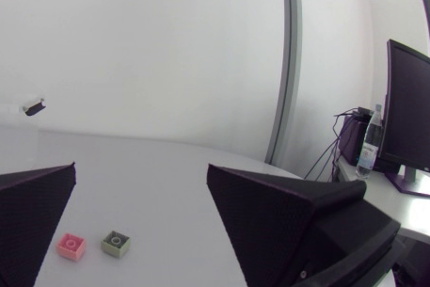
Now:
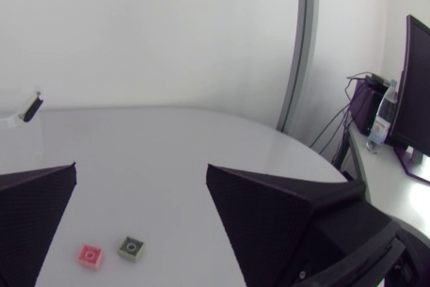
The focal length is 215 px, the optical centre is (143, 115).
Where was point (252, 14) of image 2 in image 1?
[242, 57]
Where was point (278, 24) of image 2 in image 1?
[267, 67]
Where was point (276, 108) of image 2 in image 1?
[264, 148]
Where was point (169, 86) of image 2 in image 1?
[162, 120]
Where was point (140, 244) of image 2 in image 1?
[126, 238]
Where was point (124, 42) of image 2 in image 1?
[124, 75]
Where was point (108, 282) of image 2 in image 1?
[89, 274]
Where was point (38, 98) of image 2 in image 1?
[40, 103]
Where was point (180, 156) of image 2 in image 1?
[169, 176]
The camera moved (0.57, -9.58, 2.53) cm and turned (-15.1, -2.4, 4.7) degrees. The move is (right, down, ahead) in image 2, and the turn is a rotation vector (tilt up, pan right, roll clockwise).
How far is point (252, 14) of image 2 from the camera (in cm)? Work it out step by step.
Match in image 1: (242, 57)
Lens distortion: too large to triangulate
Depth by eye ≈ 66.4 cm
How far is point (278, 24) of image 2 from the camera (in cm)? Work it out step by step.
Match in image 1: (267, 67)
Lens distortion: too large to triangulate
Depth by eye ≈ 68.4 cm
